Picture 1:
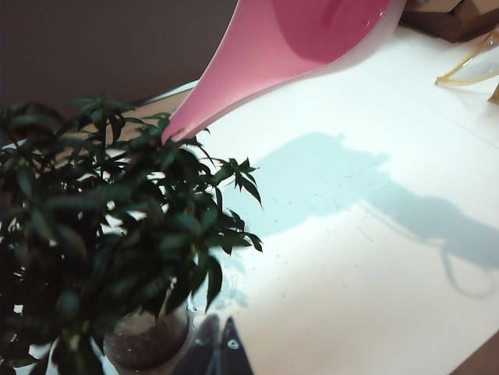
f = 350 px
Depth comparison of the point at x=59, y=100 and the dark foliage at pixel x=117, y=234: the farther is the point at x=59, y=100.
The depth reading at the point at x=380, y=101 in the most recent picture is 0.763 meters.
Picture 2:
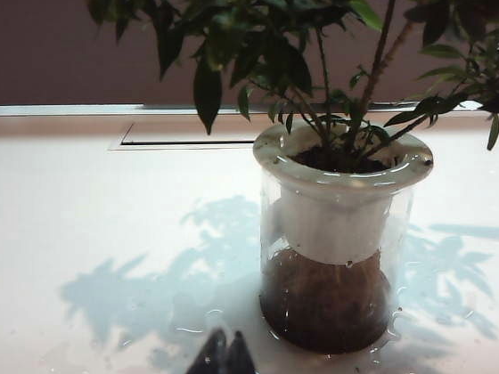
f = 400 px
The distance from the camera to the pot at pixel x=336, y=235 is 0.246 meters.
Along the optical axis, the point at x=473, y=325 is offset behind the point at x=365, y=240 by 0.053 meters.
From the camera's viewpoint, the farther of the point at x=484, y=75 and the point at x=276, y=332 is the point at x=276, y=332.
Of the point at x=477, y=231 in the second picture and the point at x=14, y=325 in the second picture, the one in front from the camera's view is the point at x=14, y=325 in the second picture.
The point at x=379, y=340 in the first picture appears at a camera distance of 0.430 meters.
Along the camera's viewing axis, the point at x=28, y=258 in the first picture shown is 0.176 meters out.
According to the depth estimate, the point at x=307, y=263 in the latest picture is 0.265 meters from the camera.
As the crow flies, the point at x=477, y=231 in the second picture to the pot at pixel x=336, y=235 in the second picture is 0.244 meters.
